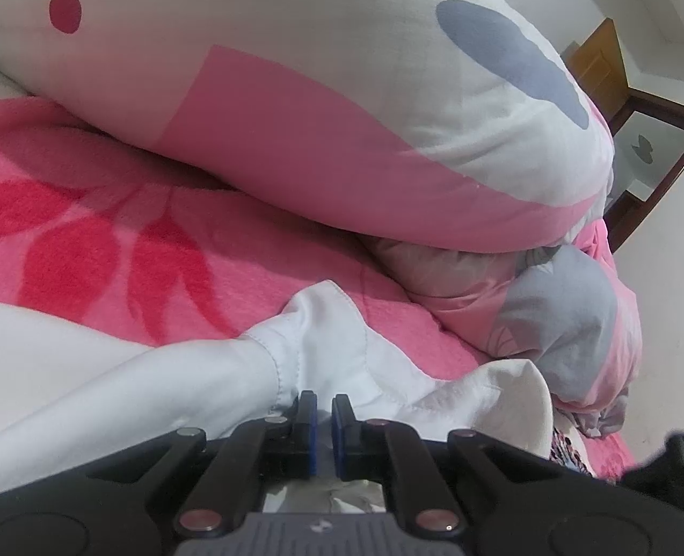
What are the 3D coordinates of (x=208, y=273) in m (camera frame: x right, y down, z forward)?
(-0.060, -0.003, 0.175)

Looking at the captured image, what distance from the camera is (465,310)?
0.311 m

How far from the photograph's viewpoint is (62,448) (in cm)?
7.4

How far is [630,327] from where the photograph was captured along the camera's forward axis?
1.140 feet

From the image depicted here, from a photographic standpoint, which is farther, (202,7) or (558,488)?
(202,7)

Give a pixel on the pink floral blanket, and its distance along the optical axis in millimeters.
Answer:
[64, 222], 134 millimeters

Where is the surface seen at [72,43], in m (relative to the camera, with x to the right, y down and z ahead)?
(-0.118, -0.110, 0.128)

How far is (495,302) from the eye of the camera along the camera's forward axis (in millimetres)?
306

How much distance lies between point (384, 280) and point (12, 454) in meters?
0.266

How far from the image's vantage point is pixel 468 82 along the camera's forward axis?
175 millimetres

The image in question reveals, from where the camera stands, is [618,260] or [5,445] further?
[618,260]

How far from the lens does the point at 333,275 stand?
0.252m

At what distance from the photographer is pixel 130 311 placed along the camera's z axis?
5.12 inches

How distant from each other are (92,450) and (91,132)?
183mm

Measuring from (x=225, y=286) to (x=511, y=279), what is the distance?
0.231m

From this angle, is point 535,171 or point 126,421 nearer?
point 126,421

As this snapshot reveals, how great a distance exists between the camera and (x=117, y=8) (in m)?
0.117

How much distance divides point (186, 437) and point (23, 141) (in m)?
0.169
